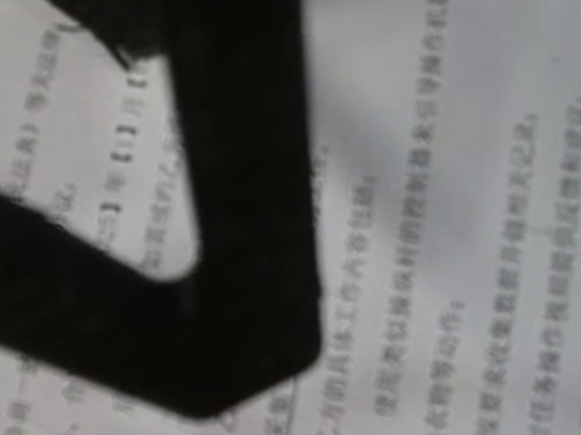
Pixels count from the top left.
Depth check: is pixel (215, 398) in front of pixel (566, 303) from the camera's point of view?
yep
Can you tell me whether pixel (441, 379) or pixel (205, 124) is closer to the camera?
pixel (205, 124)
What's the straight distance from pixel (398, 212) over to pixel (227, 136)? Round it.
10 cm
Can you tell how much farther the camera is from pixel (544, 4) than from pixel (227, 136)? Round it.
11 cm
Give an estimate of the distance between pixel (215, 398) and pixel (566, 303). Round it.
9 cm
Distance of pixel (544, 4) relative to pixel (205, 124)? Round it.
13 cm
What depth would a depth sensor at the camera report for pixel (398, 212)? Round it.
16 cm
